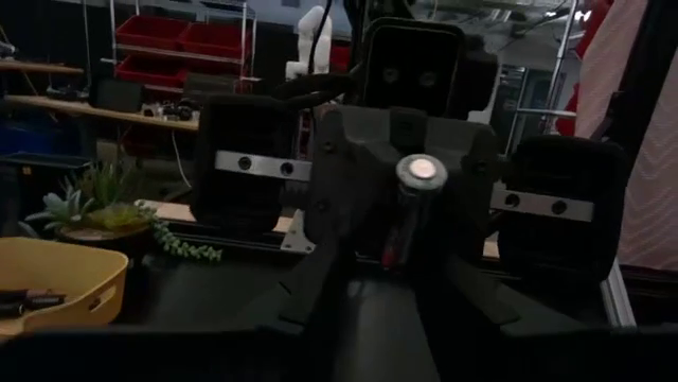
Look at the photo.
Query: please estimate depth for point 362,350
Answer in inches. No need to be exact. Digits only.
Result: 14
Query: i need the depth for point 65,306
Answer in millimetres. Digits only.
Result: 277
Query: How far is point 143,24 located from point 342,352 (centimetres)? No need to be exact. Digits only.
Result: 364
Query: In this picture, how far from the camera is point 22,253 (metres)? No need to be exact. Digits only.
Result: 0.35
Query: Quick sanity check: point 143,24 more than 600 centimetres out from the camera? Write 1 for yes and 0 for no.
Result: 0
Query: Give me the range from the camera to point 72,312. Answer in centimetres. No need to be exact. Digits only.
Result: 28
